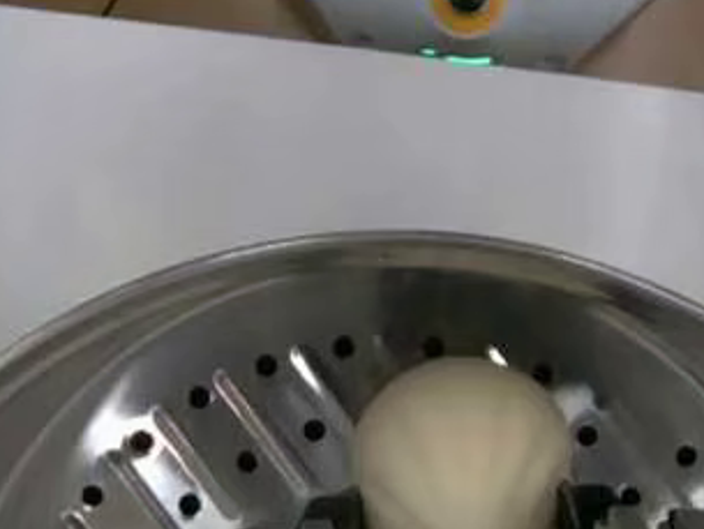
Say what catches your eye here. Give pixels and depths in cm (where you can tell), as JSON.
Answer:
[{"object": "baozi", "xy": [458, 453]}, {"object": "steamer floor", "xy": [141, 504], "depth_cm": 23.5}]

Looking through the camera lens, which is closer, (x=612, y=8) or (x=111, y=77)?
(x=111, y=77)

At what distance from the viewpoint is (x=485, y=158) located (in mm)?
376

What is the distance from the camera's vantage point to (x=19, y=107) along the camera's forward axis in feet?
1.270

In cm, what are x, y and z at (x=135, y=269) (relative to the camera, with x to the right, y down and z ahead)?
(-10.5, 0.3, 38.6)

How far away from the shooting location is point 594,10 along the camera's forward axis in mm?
884

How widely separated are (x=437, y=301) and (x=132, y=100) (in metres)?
0.224

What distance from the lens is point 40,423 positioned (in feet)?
0.725

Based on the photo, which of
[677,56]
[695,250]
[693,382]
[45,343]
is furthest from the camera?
[677,56]

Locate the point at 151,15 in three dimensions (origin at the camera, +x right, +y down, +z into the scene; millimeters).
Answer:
(-277, -346, 1125)

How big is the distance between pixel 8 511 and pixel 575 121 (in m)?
0.294

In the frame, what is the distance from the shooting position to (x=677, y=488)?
0.242 metres

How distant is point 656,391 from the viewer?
0.221 meters

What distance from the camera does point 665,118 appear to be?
37.1cm

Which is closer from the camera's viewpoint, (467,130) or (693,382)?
(693,382)

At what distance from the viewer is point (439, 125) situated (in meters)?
0.379

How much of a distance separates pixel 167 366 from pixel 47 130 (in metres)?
0.203

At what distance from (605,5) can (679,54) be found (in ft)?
0.910
